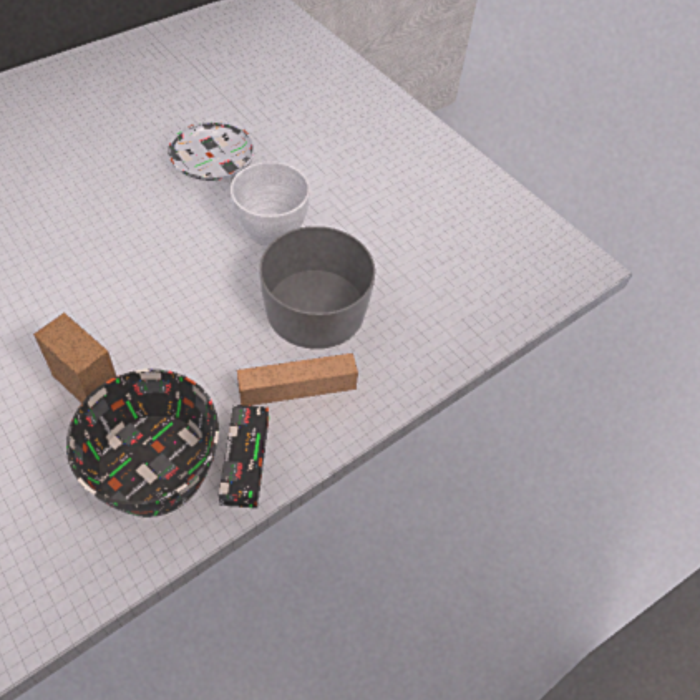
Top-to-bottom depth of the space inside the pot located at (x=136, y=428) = 6.1 centimetres
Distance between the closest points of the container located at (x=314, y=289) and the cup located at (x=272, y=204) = 2.4 centimetres
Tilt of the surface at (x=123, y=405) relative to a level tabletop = 76 deg
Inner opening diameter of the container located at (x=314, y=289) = 11.9 centimetres
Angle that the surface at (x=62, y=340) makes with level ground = 0 deg
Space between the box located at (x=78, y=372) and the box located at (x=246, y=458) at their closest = 12.0 centimetres
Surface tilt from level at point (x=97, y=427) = 76 deg
